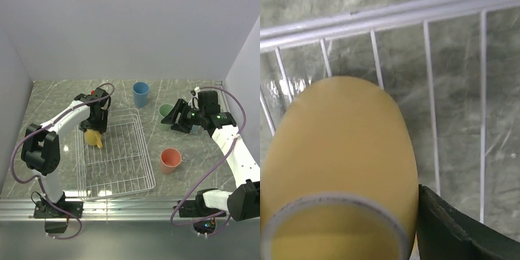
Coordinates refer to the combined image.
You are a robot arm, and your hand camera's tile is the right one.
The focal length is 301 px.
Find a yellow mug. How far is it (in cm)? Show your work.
Location: (337, 146)
Opposite edges: (260, 182), (417, 196)
Apparent size = √((417 − 260)² + (196 − 182)²) = 158 px
True size ≈ 6.2 cm
Depth = focal length × true size / apparent size = 301 × 6.2 / 158 = 11.8 cm
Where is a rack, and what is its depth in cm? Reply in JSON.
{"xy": [342, 24], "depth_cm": 18.5}
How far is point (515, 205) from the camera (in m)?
0.238
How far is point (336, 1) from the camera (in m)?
0.179
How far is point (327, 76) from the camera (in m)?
0.205
